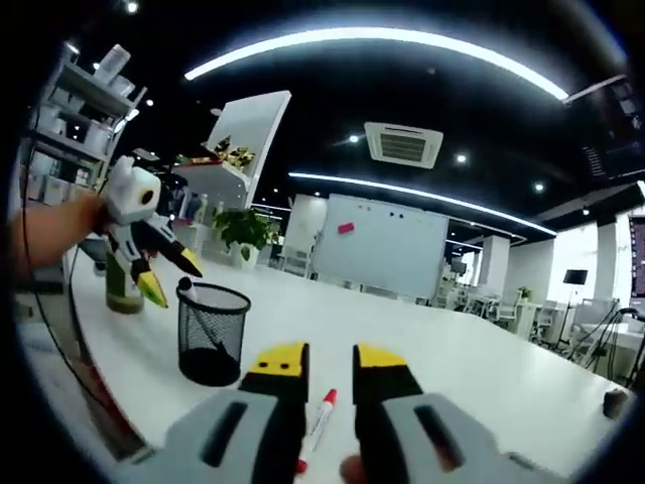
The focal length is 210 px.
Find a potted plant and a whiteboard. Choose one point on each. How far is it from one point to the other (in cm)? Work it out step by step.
Potted plant: at (245, 232), depth ~ 95.9 cm
Whiteboard: at (393, 249), depth ~ 142.2 cm
Offset in the image plane ~ 84.1 cm
Depth offset = 142.2 - 95.9 = 46.3 cm
Straight-line distance = sqrt(offset in the image plane**2 + depth offset**2) = sqrt(84.1**2 + 46.3**2) = 96.0 cm
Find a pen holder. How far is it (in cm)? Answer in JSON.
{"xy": [212, 323], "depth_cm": 16.3}
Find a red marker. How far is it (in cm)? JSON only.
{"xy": [326, 408], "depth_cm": 16.5}
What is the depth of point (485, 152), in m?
2.44
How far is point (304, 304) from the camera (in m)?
0.66
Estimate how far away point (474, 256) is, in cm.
530.0
